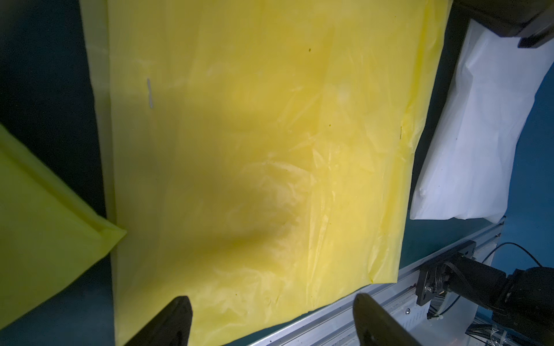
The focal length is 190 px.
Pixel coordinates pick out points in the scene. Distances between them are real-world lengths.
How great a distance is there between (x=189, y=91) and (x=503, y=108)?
348 mm

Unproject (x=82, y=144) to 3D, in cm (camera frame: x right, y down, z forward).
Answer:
(-8.8, -1.4, 8.9)

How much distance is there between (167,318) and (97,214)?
62mm

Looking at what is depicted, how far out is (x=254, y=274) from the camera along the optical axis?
0.144m

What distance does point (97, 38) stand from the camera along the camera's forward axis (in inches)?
3.27

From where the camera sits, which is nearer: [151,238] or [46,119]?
[46,119]

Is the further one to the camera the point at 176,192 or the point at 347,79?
the point at 347,79

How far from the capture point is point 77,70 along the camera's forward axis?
83 millimetres

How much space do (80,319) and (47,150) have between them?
0.085 metres

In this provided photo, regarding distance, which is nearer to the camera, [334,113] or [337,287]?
[334,113]

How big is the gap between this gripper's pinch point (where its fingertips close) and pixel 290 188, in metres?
0.063

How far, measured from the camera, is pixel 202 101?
10.5cm

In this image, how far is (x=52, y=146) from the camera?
0.084 metres

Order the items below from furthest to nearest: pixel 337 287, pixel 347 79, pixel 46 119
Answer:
1. pixel 337 287
2. pixel 347 79
3. pixel 46 119

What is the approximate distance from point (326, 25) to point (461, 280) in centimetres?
40.4

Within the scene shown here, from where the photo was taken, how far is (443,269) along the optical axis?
1.039 feet

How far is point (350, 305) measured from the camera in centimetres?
22.1

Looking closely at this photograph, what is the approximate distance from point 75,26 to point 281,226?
14.3 centimetres

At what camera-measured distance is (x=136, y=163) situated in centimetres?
9.9

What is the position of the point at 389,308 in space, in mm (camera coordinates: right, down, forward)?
(161, 175, 272)

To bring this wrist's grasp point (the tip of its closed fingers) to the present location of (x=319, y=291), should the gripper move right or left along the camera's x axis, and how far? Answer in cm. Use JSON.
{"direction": "right", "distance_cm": 4.2}

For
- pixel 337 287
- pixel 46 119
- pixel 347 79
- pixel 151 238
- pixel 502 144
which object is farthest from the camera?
pixel 502 144

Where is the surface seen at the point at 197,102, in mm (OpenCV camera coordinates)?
(-41, -37, 104)

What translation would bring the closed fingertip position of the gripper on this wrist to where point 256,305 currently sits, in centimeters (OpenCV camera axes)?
(-1.4, 4.3, 5.5)

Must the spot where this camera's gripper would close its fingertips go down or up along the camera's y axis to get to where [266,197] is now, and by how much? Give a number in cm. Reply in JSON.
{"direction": "up", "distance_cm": 3.6}

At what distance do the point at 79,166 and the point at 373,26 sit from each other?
19.2 centimetres

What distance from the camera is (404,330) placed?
0.065 m
